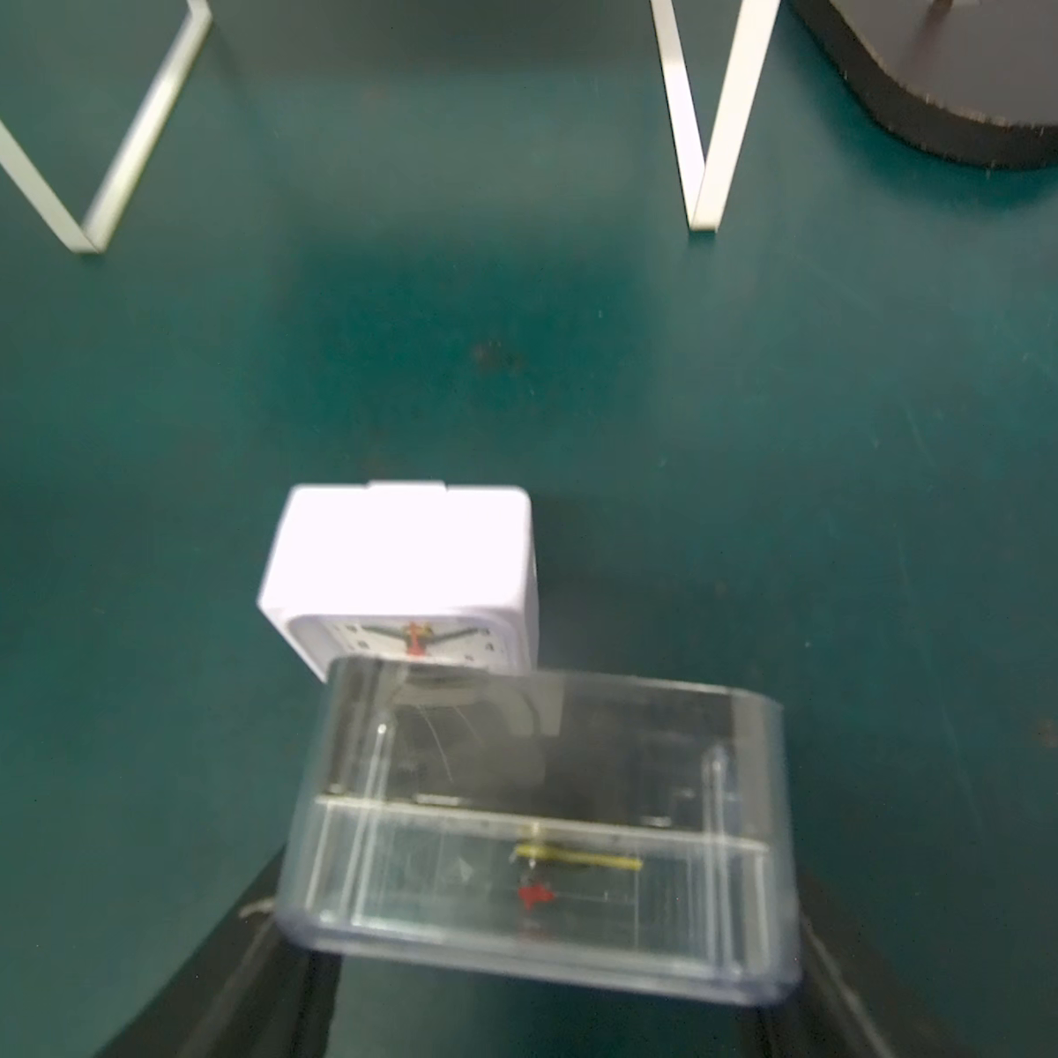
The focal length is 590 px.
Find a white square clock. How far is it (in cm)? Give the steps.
Pixel: (404, 558)
Edges: (261, 585), (535, 571)
Span in the image = √((535 - 261)² + (585 - 571)²) = 274 px
Real span ≈ 6.4 cm
Depth = focal length · real span / span in the image = 590 · 6.4 / 274 = 13.8 cm
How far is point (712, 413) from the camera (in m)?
0.230
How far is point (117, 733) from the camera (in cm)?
18.4
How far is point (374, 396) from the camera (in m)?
0.242
